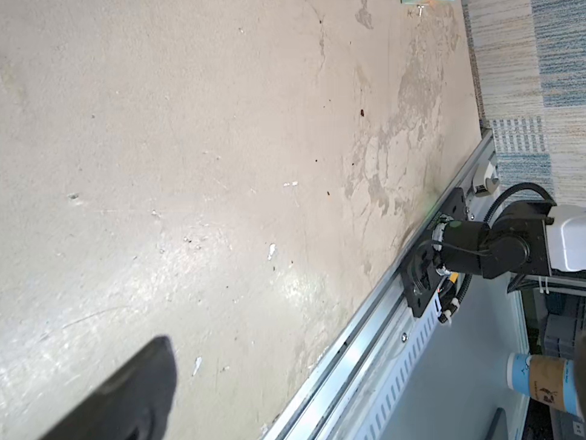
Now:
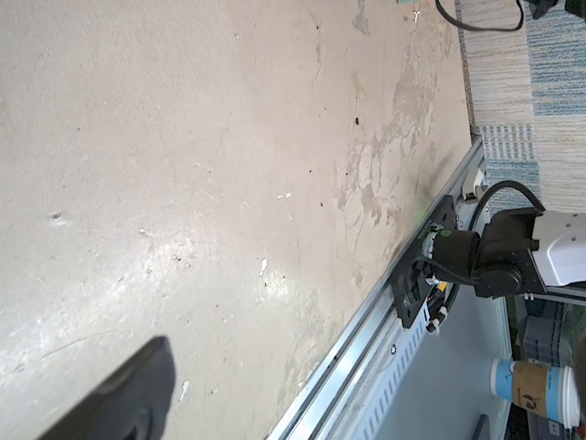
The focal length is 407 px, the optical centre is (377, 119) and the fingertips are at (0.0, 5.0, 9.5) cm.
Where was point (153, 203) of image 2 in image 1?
[164, 187]
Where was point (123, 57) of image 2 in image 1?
[133, 50]
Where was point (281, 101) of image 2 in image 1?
[286, 92]
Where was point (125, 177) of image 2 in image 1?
[137, 162]
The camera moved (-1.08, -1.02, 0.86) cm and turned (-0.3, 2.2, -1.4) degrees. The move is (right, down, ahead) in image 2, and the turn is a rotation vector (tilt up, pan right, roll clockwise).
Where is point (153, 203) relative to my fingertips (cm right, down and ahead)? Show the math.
In image 1: (164, 187)
Lens distortion: small
Corrected for the turn = (164, 187) rotated by (0.3, -2.2, 1.4) degrees = (142, 181)
Parallax in y = 181 - 203 = -22 px
Pixels from centre = 181 - 119 = 62 px
Depth = (focal length × move down - pixels from centre × move ahead) / parallax = (407 × (-1.02) - 62 × 0.86) / (-22) = (-415.14 - 53.32) / (-22) = -468.46 / (-22) = 21.3 cm
Right of the camera ≈ -11.7 cm
Down from the camera ≈ 4.1 cm
Offset = (right, down, depth) - fingertips = (-11.7, 4.1, 21.3) - (0.0, 5.0, 9.5) = (-11.7, -0.9, 11.8) cm
Would closing now pinch that exact spot? no
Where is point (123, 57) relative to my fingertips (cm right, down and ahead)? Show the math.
In image 1: (133, 50)
Lens distortion: small
Corrected for the turn = (133, 50) rotated by (0.3, -2.2, 1.4) degrees = (113, 40)
Parallax in y = 40 - 57 = -17 px
Pixels from centre = 40 - 119 = -79 px
Depth = (focal length × move down - pixels from centre × move ahead) / parallax = (407 × (-1.02) - (-79) × 0.86) / (-17) = (-415.14 - (-67.94)) / (-17) = -347.2 / (-17) = 20.4 cm
Right of the camera ≈ -12.7 cm
Down from the camera ≈ -2.9 cm
Offset = (right, down, depth) - fingertips = (-12.7, -2.9, 20.4) - (0.0, 5.0, 9.5) = (-12.7, -7.9, 10.9) cm
Would closing now pinch that exact spot? no
